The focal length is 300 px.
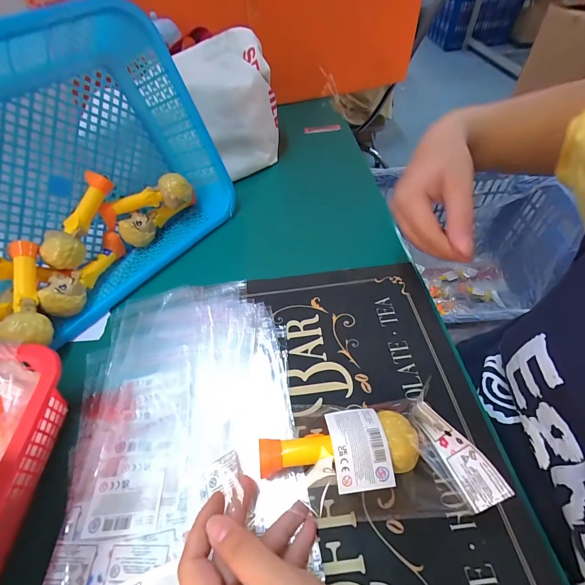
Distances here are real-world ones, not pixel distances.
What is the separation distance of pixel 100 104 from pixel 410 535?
1.799 ft

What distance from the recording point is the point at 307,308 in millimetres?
344

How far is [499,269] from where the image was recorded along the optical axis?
1.26m

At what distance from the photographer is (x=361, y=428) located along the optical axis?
0.724 feet

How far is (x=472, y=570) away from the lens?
205 millimetres

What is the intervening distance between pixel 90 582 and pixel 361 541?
0.20 m

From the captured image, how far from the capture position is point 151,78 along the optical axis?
1.217 ft

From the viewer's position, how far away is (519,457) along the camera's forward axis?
10.28 inches

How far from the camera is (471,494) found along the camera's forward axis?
20.5 centimetres

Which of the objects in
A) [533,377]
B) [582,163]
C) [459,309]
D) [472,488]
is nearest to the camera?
[472,488]

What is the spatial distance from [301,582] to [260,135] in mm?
543

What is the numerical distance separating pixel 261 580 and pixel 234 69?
1.893ft

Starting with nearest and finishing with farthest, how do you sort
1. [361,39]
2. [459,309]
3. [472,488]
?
[472,488], [361,39], [459,309]

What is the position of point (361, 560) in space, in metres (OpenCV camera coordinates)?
(0.049, 0.191, 0.212)

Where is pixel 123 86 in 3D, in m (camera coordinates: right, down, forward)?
(-0.218, -0.265, 0.386)

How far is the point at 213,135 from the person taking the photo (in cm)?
48.3

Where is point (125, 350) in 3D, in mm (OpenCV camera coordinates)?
(-185, 64, 330)

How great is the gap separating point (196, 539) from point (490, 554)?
0.20 m

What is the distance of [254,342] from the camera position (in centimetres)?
31.8

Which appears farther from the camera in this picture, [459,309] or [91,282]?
[459,309]

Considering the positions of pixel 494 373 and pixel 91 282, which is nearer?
pixel 494 373

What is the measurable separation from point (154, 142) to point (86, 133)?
8.4cm

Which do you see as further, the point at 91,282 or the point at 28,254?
the point at 91,282
